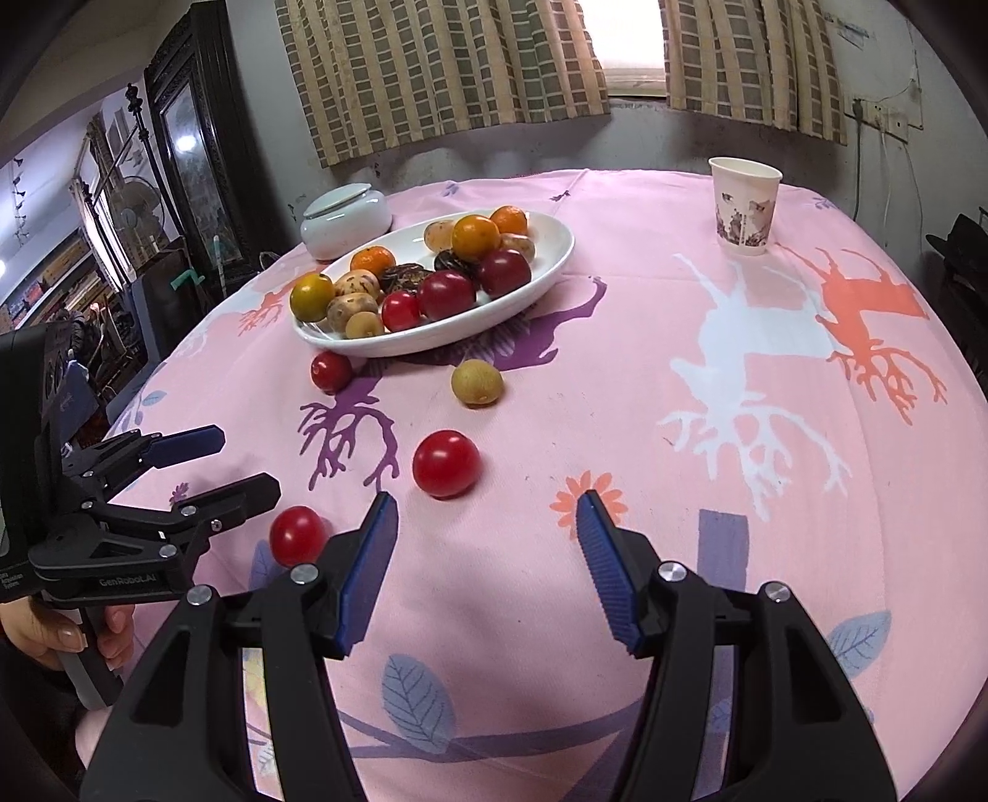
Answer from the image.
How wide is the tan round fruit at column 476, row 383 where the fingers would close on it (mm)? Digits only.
29
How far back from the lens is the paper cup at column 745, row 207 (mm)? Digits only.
242
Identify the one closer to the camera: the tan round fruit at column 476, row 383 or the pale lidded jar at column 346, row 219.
tan round fruit
